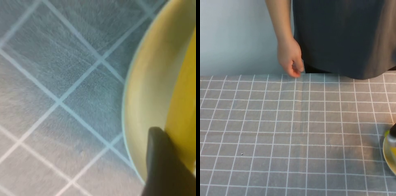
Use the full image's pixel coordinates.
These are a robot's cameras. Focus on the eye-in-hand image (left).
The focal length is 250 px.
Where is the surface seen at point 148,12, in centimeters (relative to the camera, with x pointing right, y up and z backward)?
(3.0, 5.0, -14.7)

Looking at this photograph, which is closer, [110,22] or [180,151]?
[180,151]

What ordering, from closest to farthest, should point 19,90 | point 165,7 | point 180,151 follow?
point 180,151, point 165,7, point 19,90

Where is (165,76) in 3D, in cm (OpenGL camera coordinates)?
(4.2, 1.3, -15.5)

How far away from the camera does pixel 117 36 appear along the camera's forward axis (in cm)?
15.1

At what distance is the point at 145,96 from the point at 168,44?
35 millimetres

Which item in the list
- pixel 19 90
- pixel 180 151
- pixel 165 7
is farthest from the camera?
pixel 19 90

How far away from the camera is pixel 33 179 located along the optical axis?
180 mm

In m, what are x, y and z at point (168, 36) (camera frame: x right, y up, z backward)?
(0.041, 0.036, -0.145)

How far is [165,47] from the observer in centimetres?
14.8

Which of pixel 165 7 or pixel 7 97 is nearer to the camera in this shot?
pixel 165 7

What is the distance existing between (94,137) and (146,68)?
60 millimetres

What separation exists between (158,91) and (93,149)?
6.1cm

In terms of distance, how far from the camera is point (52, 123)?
0.549 ft

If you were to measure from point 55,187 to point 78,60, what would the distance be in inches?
3.76

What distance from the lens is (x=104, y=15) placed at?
146 millimetres

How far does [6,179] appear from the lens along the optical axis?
179mm

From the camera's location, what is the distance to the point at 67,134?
170 mm

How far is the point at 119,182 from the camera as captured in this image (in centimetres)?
18.5

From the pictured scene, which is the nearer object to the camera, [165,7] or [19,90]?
[165,7]

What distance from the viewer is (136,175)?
18.5cm

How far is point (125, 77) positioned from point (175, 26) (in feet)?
0.14

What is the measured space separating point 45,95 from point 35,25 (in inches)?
1.68
